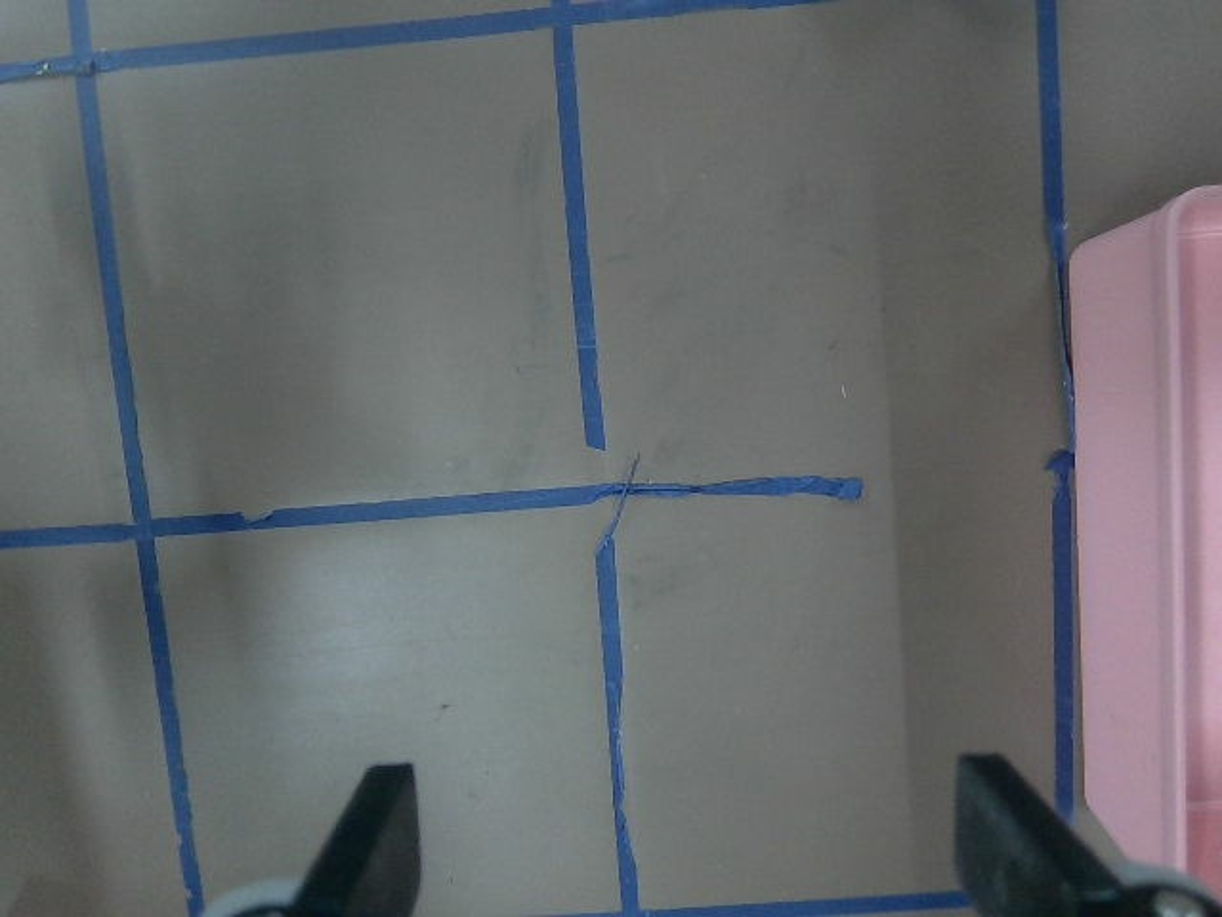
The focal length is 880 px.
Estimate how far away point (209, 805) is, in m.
0.491
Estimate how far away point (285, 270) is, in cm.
45.3
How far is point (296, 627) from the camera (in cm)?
47.7
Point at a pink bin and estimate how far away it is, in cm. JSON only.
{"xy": [1148, 277], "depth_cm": 36.2}
